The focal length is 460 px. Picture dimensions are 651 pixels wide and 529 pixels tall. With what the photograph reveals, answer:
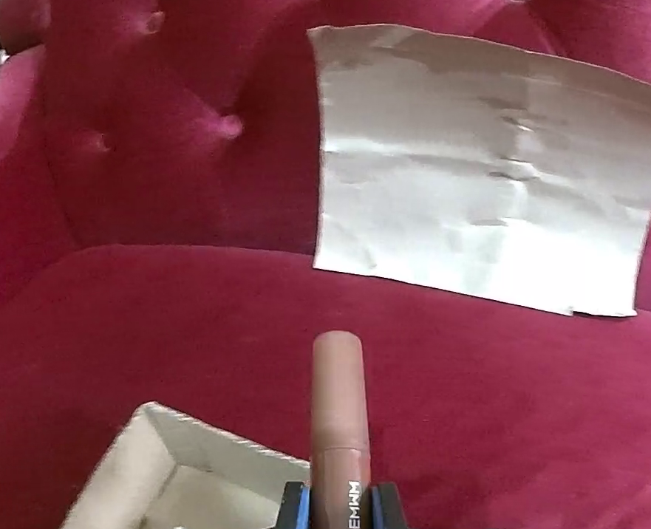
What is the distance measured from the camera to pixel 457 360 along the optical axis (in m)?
0.34

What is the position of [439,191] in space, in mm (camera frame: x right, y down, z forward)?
(101, -69, 401)

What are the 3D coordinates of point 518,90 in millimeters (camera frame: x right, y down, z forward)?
(144, -143, 315)

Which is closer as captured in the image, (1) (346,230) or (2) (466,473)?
(2) (466,473)

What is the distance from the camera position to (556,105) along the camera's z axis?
31.2 centimetres

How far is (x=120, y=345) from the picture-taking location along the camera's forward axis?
1.284ft

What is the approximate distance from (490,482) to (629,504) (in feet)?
0.34

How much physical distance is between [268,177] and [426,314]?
0.21 meters

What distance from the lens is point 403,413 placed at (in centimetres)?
30.2

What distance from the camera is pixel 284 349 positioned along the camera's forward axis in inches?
14.27

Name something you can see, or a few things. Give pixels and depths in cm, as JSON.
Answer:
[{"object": "brown tube", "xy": [340, 428], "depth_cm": 12.1}, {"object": "box", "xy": [172, 487], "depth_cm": 26.5}]

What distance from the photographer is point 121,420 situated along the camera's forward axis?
1.050 ft

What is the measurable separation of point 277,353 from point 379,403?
96 millimetres

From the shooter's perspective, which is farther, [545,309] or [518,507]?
[545,309]

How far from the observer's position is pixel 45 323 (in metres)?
0.44

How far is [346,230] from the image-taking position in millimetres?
438

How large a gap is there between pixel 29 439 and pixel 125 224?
31.5 centimetres
